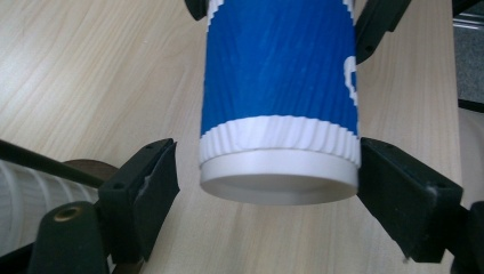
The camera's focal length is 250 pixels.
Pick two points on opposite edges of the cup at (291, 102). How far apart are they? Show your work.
True size ~ 5.4 cm
Edges: (203, 102), (356, 102)
Apparent size = 356 - 203 = 153 px
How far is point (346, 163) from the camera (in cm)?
7.8
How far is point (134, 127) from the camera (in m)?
0.204
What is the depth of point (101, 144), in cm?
19.9
